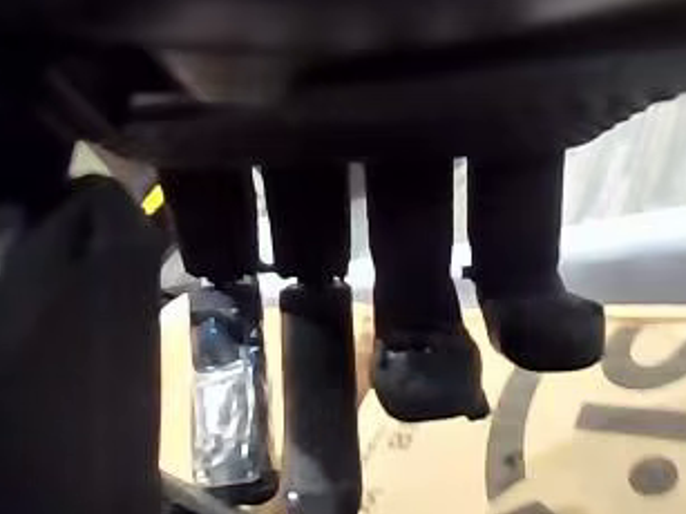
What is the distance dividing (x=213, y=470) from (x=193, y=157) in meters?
0.052

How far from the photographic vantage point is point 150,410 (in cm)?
7.4

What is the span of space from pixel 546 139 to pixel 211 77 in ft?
0.131

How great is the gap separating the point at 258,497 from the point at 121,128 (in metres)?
0.064

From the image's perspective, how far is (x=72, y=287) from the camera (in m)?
0.057

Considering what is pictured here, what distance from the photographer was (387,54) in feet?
0.183

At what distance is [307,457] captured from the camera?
10.9 centimetres

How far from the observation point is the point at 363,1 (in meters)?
0.051

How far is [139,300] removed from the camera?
0.222ft

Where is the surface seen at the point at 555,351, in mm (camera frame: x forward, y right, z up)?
(107, 34, -16)

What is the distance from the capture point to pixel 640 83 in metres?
0.067

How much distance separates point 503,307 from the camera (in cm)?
11.1

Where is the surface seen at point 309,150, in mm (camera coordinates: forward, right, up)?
(72, -3, 11)

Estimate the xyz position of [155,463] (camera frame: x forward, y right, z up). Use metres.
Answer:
(0.076, -0.022, -0.025)

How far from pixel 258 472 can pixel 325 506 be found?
0.013m

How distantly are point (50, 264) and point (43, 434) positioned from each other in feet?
0.048

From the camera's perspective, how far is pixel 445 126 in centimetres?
6.9
